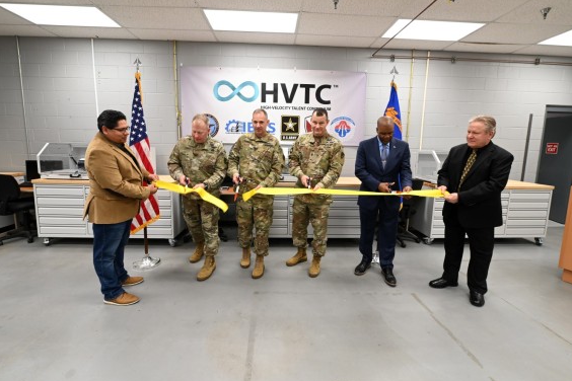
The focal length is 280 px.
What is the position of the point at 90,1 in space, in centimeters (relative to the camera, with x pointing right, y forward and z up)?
(-209, 292, 204)

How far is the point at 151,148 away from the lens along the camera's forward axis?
4125mm

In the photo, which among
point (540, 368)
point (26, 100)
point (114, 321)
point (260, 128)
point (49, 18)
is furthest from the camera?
point (26, 100)

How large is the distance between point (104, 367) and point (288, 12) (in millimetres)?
3552

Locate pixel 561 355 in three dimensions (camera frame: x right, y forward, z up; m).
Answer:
(1.81, 1.84, -1.08)

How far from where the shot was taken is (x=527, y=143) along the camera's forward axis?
14.8ft

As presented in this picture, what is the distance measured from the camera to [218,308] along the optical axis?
2.30m

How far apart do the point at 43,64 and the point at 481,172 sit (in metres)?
5.73

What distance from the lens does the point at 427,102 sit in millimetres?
4382

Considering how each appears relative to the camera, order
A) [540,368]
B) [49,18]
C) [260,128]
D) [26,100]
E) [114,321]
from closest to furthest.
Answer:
[540,368]
[114,321]
[260,128]
[49,18]
[26,100]

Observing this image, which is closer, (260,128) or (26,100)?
(260,128)

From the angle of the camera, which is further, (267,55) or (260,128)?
(267,55)

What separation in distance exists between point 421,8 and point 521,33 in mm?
1711

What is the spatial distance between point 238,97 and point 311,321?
3.27m

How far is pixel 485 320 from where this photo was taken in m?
2.20

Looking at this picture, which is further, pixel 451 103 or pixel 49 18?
pixel 451 103

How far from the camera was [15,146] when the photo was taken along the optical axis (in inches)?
165

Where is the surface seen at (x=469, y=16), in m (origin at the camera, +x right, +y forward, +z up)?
(2.11, 3.09, 2.01)

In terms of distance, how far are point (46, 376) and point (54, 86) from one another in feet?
13.6

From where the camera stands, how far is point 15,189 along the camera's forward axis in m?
3.52

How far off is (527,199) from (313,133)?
3.30 m

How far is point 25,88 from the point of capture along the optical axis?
4.08 metres

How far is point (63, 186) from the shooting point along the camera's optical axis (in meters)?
3.48
